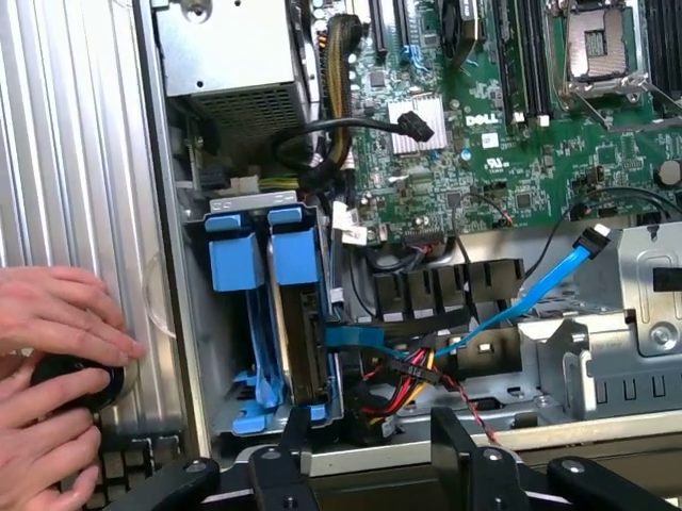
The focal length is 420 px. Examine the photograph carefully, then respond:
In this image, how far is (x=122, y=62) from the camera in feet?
1.220

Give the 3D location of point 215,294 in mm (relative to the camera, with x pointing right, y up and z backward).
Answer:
(-76, -21, -256)

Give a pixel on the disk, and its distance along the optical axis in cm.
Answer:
(296, 318), 22.3 cm

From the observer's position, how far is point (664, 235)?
270mm

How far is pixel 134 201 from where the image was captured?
0.377 m

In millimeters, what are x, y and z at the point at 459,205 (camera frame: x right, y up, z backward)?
(101, 46, -352)

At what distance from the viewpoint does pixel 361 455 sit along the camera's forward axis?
205 mm

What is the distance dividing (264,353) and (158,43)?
0.567 feet

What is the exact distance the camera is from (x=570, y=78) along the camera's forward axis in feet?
1.133

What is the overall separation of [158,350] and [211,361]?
0.167 metres

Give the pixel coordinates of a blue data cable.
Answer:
[512, 310]

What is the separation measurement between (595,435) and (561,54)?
0.987ft

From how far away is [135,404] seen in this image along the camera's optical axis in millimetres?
381

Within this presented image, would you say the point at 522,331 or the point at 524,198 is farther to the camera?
the point at 524,198

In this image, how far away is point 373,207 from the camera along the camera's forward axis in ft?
1.159

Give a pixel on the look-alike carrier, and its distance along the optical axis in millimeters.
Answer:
[233,267], 216 millimeters

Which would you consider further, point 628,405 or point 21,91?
point 21,91

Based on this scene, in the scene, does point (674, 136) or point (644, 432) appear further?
point (674, 136)

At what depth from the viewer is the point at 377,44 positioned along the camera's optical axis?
0.339 m

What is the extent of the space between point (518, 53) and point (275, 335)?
0.916ft
